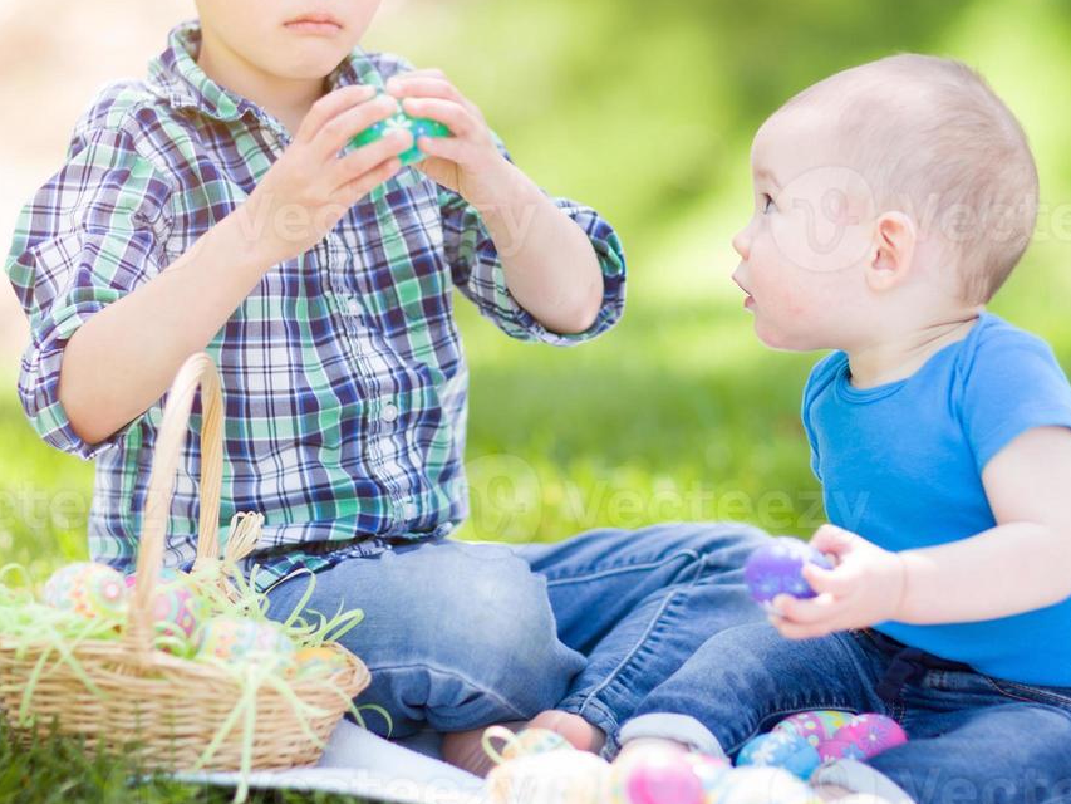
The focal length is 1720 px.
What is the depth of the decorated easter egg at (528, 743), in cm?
212.5
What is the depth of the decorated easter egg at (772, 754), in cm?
211.7
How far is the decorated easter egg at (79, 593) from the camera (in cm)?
209.4
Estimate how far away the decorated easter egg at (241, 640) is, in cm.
207.2
